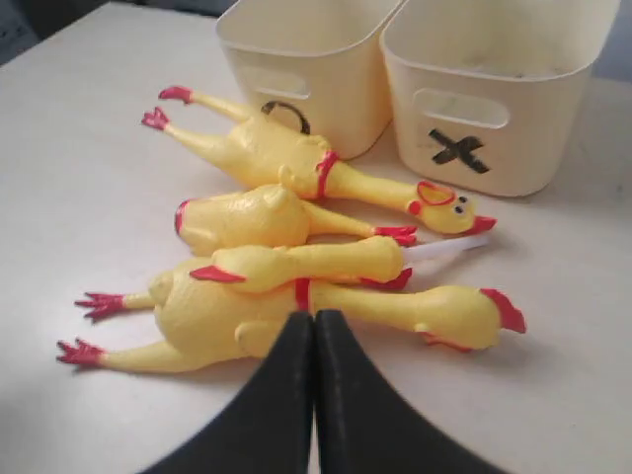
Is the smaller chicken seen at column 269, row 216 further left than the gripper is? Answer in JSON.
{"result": true}
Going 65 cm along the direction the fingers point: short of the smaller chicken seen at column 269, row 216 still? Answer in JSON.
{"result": false}
